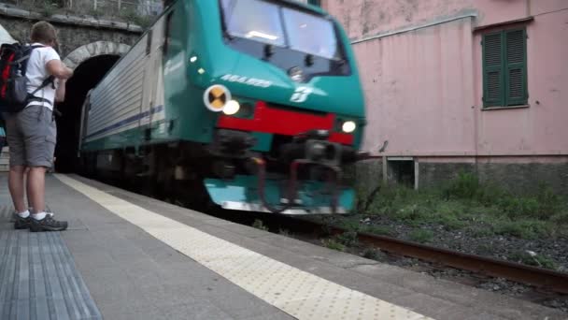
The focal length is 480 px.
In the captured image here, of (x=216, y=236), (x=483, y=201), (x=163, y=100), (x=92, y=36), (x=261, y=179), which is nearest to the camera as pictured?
(x=216, y=236)

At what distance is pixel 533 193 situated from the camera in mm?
7809

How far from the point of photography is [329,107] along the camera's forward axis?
5316 mm

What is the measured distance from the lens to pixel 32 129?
3.61 meters

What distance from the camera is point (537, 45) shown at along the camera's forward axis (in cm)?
793

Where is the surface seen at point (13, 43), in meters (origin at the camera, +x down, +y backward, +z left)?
(-0.92, -3.76, 2.14)

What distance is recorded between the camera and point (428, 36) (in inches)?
375

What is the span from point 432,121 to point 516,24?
7.30 ft

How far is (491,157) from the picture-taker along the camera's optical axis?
848 cm

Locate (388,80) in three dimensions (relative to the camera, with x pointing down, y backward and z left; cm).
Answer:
(-172, -1025, -224)

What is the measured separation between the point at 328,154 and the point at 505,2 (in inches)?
216

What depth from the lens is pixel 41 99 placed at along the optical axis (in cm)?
370

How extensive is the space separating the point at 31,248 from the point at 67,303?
4.16ft

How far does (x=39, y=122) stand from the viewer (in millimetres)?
3656

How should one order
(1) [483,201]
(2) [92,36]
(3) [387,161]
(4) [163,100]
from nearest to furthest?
(4) [163,100] < (1) [483,201] < (3) [387,161] < (2) [92,36]

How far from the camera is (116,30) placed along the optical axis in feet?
55.2

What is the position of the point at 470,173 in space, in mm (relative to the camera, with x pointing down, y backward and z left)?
(239, -8398, -3286)

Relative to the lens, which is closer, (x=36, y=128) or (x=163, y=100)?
(x=36, y=128)

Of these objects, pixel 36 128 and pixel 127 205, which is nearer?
pixel 36 128

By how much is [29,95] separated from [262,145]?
2215 millimetres

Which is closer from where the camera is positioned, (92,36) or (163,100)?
(163,100)

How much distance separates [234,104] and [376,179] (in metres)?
6.22

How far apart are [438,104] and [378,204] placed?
303cm
